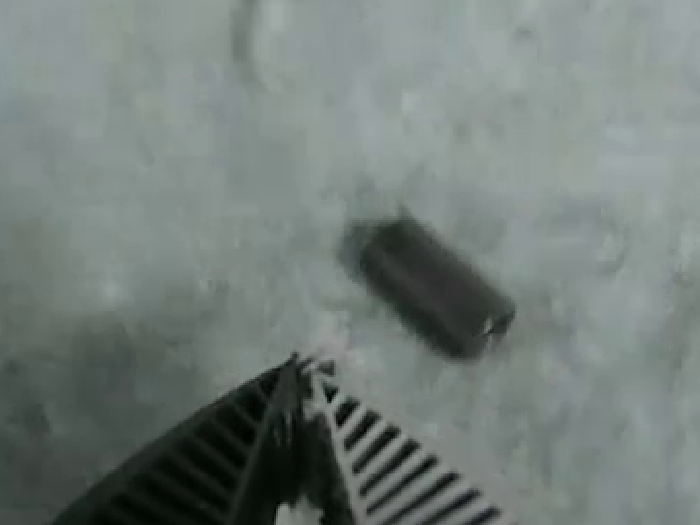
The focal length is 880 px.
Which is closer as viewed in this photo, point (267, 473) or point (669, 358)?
point (267, 473)

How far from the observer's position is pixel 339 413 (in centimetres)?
11.9

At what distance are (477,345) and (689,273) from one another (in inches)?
2.24

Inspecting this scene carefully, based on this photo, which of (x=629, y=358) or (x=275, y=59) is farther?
(x=275, y=59)

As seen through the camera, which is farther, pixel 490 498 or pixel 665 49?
pixel 665 49

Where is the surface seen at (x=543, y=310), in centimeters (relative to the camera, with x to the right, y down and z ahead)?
(4.5, 1.1, 20.3)

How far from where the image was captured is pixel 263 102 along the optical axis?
0.791 feet

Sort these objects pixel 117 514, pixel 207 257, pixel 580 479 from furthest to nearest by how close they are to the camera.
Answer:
pixel 207 257 → pixel 580 479 → pixel 117 514

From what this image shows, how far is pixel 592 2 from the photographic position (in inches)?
9.85

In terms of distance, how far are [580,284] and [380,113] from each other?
71mm

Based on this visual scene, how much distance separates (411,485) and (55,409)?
0.12 m

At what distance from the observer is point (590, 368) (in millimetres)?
195

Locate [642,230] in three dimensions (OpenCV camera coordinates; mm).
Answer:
(70, -8, 211)

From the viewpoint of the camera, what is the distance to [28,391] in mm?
204

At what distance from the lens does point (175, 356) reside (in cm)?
20.5

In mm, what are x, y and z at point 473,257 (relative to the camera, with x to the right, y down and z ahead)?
(30, -1, 212)

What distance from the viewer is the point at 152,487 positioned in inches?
4.02

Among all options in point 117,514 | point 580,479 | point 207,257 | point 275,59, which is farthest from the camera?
point 275,59

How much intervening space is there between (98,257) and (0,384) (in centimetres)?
3.8

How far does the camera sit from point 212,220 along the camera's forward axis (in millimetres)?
223

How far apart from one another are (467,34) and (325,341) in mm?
102

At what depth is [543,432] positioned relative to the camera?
189 millimetres

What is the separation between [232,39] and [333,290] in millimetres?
89
